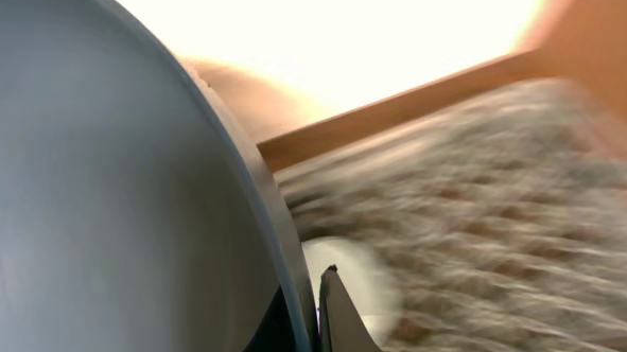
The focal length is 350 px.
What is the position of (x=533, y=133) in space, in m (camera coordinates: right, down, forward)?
(0.295, -0.058, 0.470)

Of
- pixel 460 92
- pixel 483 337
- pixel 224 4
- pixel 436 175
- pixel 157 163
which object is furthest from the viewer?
pixel 460 92

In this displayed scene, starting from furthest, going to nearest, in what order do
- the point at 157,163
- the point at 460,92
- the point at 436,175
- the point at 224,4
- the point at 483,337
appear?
the point at 460,92, the point at 436,175, the point at 483,337, the point at 224,4, the point at 157,163

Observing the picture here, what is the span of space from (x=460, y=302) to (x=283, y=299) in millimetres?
384

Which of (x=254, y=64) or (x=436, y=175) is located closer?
(x=254, y=64)

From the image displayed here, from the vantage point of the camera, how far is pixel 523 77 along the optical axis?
0.607 metres

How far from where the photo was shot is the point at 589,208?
44.6cm

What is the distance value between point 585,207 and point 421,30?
1.026 ft

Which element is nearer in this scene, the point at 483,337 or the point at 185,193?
the point at 185,193

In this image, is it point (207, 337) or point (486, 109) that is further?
point (486, 109)

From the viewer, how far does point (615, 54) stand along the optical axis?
1.674 feet

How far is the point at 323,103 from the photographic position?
1.643ft

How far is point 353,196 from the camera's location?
0.456m

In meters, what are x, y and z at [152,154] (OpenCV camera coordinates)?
(-0.057, -0.008, 0.119)

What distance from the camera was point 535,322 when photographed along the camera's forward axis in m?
0.387

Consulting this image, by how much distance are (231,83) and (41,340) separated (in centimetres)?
31.4

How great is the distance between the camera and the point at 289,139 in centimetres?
52.1

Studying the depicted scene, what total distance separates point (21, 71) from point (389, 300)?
38.5 centimetres

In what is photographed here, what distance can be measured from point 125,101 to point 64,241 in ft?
0.199

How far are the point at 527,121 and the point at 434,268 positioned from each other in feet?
0.810

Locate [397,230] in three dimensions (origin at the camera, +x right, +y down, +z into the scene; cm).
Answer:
(10.5, 6.9, 43.7)

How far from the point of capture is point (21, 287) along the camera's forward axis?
12.8cm

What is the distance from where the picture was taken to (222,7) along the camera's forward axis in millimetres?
317
